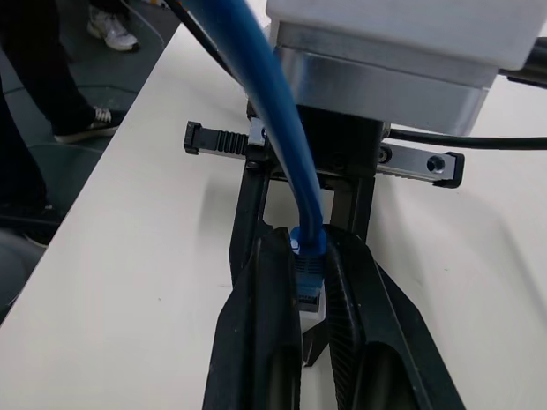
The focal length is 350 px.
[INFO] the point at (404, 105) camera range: 7.3 cm
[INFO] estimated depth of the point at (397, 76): 7.0 cm
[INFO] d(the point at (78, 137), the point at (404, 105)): 106.5 cm
